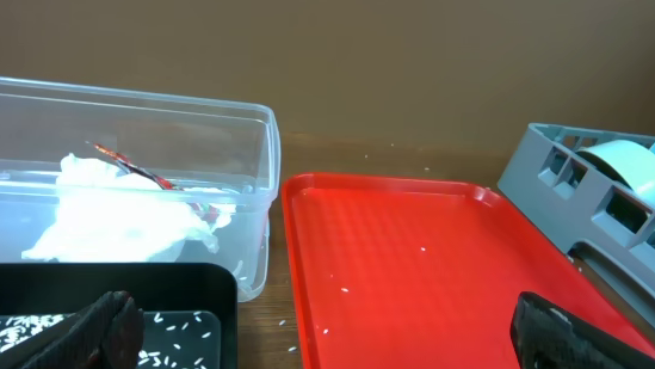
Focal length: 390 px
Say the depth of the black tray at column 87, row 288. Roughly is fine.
0.27 meters.
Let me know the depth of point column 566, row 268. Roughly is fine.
Approximately 0.41 meters.
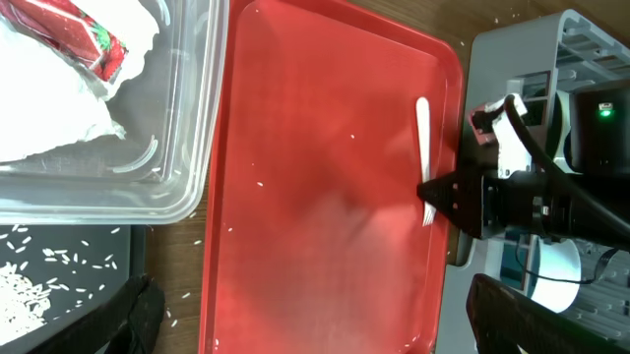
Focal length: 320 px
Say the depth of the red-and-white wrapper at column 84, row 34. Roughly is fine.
0.21 meters.
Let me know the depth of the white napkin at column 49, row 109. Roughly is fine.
Approximately 0.19 meters.
